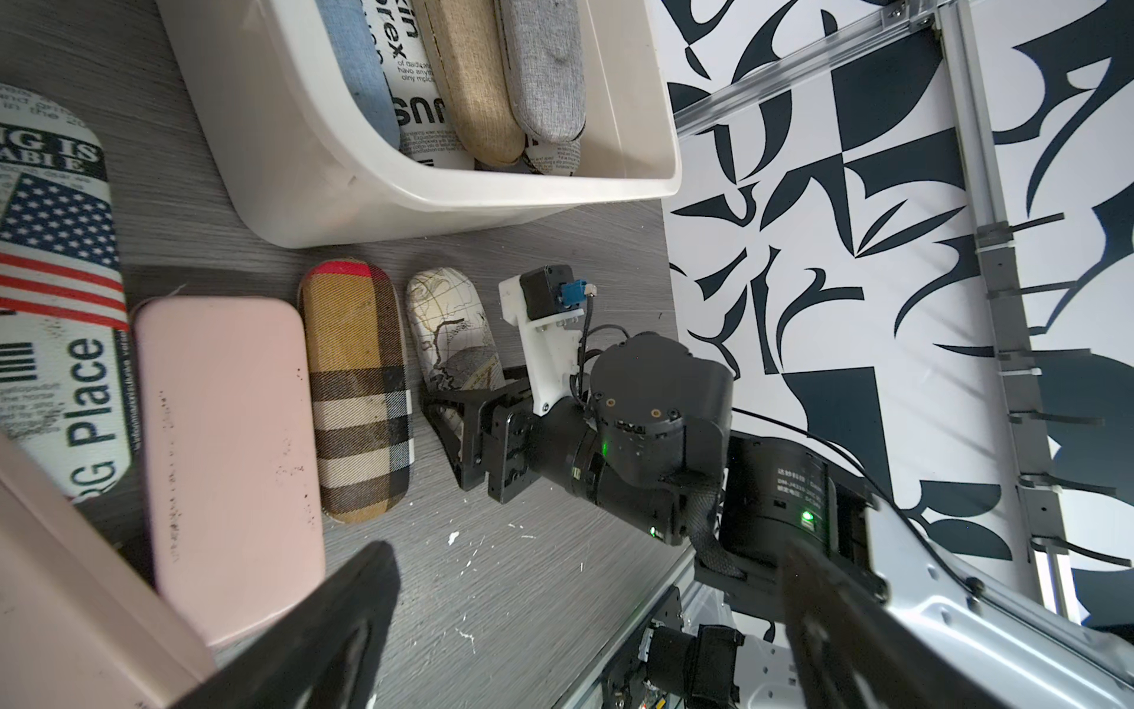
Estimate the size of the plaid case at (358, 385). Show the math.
Physical span ≈ 15.4 cm
Endpoints: (344, 259), (374, 516)
Span in the image = sqrt((374 - 344)^2 + (516 - 259)^2) = 259 px
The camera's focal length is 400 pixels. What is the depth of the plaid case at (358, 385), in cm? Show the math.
Depth = focal length * physical span / span in the image = 400 * 15.4 / 259 = 23.8 cm
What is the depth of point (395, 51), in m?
0.240
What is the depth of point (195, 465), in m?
0.189
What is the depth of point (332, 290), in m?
0.240
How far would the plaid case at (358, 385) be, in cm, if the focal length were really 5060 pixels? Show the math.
Depth = focal length * physical span / span in the image = 5060 * 15.4 / 259 = 300.9 cm
